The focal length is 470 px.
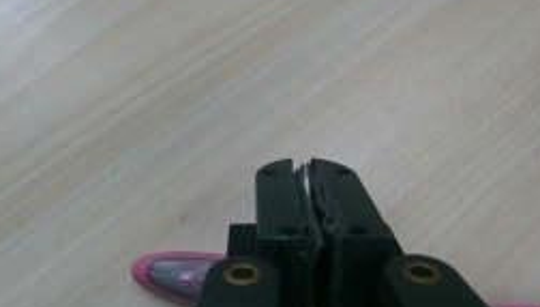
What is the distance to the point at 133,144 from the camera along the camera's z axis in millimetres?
130

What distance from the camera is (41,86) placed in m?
0.139

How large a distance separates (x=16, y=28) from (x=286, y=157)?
0.099 meters

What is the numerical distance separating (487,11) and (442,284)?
0.115m

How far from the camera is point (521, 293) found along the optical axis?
109 mm

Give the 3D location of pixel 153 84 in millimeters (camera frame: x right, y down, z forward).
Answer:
(-35, -21, 139)

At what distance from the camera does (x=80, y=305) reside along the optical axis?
4.31 inches

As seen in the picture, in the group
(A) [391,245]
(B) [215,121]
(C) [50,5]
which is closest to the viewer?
(A) [391,245]

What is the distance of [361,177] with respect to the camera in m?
0.124

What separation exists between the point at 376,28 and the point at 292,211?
8.7cm

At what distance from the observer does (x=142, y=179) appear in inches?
4.91

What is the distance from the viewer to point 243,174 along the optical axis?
4.93 inches

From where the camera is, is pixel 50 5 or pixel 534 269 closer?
pixel 534 269

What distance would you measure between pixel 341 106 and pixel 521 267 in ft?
0.203

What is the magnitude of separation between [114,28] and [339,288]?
115 millimetres

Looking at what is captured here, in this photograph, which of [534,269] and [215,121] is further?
[215,121]

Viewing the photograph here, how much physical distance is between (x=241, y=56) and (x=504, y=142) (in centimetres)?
8.0

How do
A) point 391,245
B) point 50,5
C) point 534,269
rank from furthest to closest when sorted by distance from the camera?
point 50,5
point 534,269
point 391,245

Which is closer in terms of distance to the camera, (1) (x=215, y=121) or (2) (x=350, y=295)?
(2) (x=350, y=295)

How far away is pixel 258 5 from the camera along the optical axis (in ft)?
0.504

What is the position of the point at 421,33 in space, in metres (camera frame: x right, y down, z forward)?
(0.047, -0.038, 0.147)

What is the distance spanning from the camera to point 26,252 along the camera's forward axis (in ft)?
0.379

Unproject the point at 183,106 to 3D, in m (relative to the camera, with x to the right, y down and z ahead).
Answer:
(-0.025, -0.014, 0.136)
